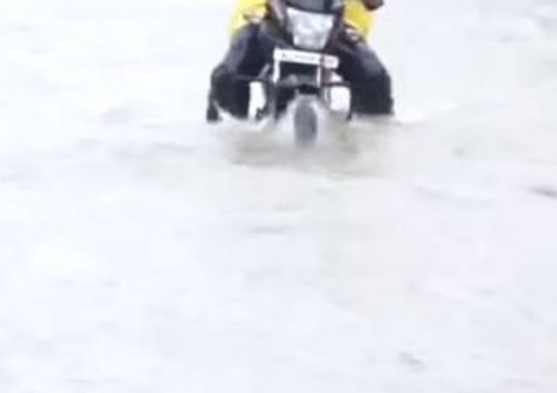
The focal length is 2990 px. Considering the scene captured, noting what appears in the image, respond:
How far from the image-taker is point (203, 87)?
51.6 ft

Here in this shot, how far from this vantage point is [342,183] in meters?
11.9

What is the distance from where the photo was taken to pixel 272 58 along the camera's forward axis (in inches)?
512

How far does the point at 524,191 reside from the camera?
11833 millimetres

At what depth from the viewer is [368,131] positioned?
13.5 metres

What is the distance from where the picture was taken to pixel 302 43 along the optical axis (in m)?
12.8

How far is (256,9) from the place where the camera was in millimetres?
13243

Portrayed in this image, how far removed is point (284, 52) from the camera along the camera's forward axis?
1280 cm
